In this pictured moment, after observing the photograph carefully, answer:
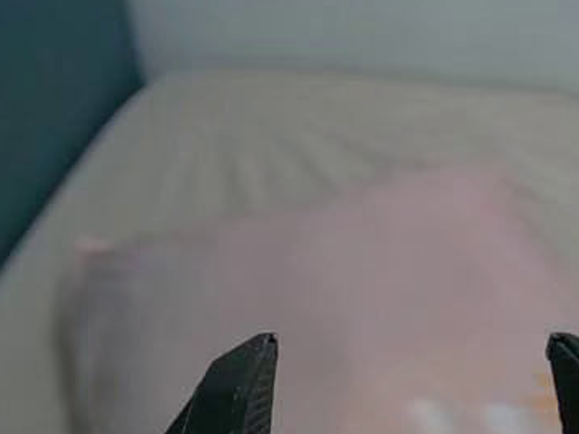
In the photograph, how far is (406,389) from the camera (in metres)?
0.316

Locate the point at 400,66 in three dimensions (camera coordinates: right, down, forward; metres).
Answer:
(0.152, -0.203, 0.915)

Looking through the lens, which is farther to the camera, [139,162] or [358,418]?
[139,162]

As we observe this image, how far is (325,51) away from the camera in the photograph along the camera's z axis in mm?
924

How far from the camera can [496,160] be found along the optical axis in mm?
772

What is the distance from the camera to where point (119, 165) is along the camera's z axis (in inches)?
31.53

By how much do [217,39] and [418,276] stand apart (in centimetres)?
64.6

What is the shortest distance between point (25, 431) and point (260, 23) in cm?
61.0

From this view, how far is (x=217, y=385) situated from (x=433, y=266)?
31.9cm

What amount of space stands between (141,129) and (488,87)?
45.5cm

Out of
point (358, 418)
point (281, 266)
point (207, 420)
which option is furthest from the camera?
point (281, 266)

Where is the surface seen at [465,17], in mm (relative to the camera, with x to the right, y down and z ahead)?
(228, -257, 866)

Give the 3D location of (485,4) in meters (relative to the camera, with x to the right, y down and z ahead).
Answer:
(0.250, -0.270, 0.853)

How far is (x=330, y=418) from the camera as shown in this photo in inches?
12.10

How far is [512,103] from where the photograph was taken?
855mm

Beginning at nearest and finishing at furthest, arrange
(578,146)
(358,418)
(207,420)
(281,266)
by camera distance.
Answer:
(207,420), (358,418), (281,266), (578,146)

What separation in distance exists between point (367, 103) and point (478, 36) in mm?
172

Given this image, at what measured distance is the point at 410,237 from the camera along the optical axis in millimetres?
421

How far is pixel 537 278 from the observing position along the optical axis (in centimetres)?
39.6

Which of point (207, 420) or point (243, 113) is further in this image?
point (243, 113)

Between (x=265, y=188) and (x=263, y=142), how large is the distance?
0.086 metres

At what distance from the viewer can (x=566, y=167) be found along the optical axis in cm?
76.3

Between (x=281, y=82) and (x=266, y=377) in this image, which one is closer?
(x=266, y=377)
